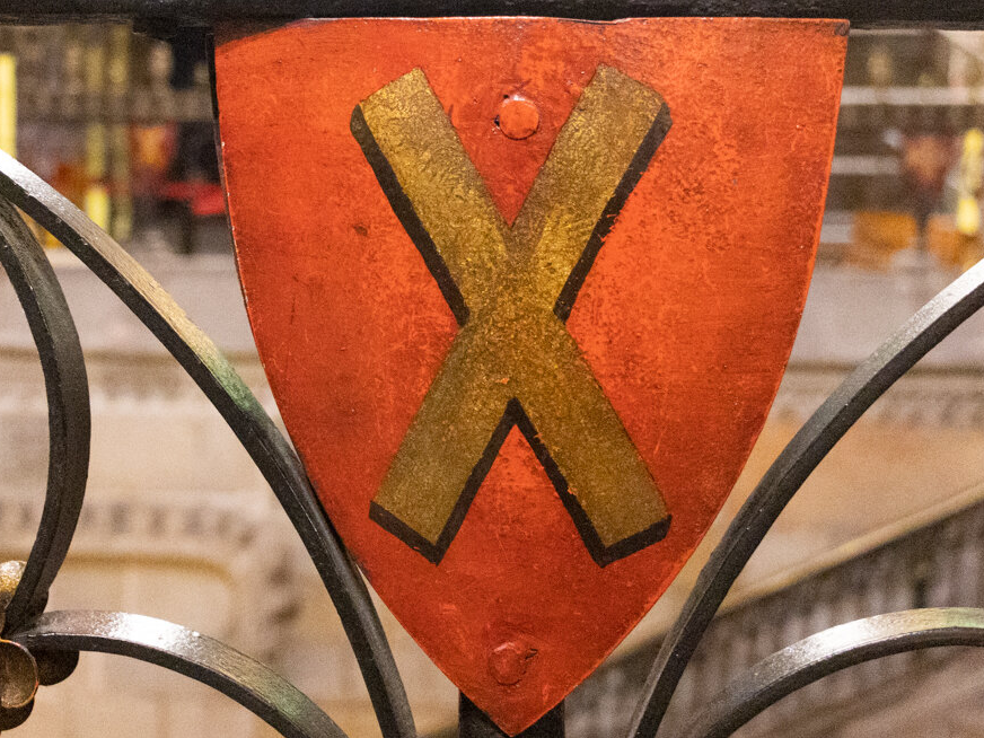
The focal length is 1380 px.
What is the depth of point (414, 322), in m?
0.399
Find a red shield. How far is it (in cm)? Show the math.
Pixel: (524, 300)
Edge pixels: (492, 718), (551, 24)
Size in pixels = sqrt((551 - 492)^2 + (718 - 24)^2) = 697 px
Real size: about 20.0 cm
Depth = focal length * real size / size in pixels = 1380 * 20.0 / 697 = 39.6 cm
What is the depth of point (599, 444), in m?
0.399
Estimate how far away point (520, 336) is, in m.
0.395
